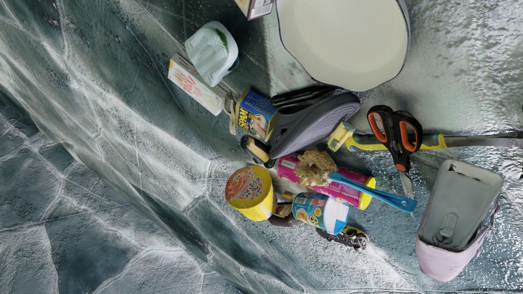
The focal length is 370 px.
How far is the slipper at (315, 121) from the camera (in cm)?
70.9
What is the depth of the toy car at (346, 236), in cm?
100.7
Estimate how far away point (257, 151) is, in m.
0.838
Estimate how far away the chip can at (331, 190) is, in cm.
82.9
